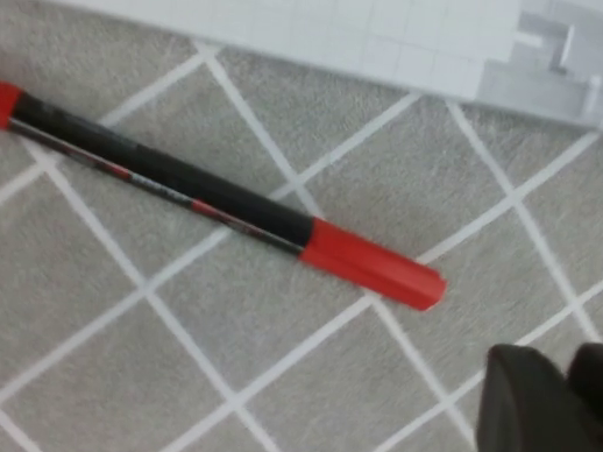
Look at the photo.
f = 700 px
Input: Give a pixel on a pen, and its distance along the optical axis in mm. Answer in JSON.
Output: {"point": [211, 200], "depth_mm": 170}
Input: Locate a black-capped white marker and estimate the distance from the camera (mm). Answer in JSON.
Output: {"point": null, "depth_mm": null}
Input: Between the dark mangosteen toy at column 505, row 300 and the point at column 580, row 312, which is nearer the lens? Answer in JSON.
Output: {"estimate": null}
